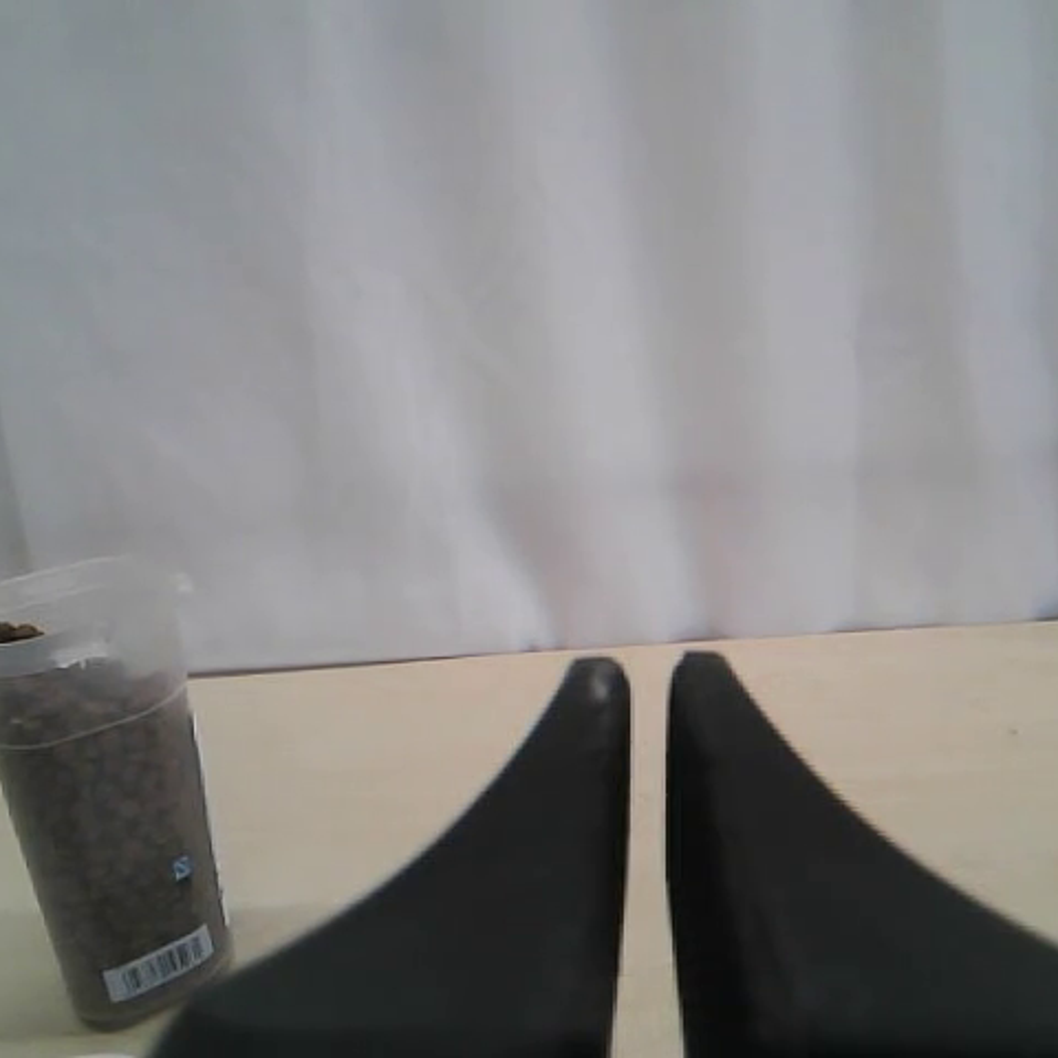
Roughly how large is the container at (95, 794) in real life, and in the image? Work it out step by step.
Physical size ≈ 18.0 cm
Opposite edges: (49, 569), (164, 1008)
Apparent size = √((164 − 49)² + (1008 − 569)²) = 454 px
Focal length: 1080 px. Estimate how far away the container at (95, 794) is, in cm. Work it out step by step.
Depth = focal length × physical size ÷ apparent size = 1080 × 18.0 ÷ 454 = 42.8 cm
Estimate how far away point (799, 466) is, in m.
0.692
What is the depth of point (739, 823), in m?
0.081
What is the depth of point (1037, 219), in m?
0.646
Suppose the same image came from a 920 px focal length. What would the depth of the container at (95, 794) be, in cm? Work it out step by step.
Depth = focal length × physical size ÷ apparent size = 920 × 18.0 ÷ 454 = 36.5 cm
